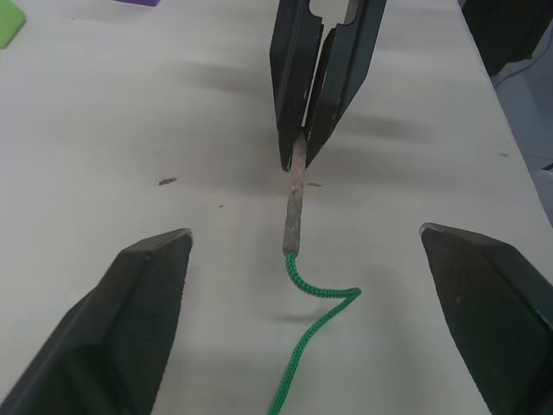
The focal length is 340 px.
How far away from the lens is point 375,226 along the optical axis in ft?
0.43

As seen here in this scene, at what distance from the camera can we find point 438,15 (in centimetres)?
23.0

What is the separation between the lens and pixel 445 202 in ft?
0.47

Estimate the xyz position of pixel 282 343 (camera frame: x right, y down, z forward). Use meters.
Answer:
(0.002, 0.043, 0.107)

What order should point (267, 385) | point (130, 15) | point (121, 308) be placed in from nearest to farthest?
point (121, 308), point (267, 385), point (130, 15)

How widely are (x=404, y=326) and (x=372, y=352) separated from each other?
14 millimetres

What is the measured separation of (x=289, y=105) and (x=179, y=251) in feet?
0.20

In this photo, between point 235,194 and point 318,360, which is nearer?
point 318,360

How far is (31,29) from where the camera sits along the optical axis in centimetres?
19.4

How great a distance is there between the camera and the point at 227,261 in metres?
0.12

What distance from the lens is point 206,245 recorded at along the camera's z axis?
0.12 meters

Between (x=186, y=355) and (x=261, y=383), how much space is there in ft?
0.08

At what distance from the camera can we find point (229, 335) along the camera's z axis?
4.20 inches

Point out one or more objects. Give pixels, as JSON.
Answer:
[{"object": "lace", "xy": [305, 285]}]

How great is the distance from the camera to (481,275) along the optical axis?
0.07m

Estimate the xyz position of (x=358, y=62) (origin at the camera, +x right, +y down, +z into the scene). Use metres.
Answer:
(0.027, -0.047, 0.112)

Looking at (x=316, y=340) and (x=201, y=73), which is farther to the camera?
(x=201, y=73)
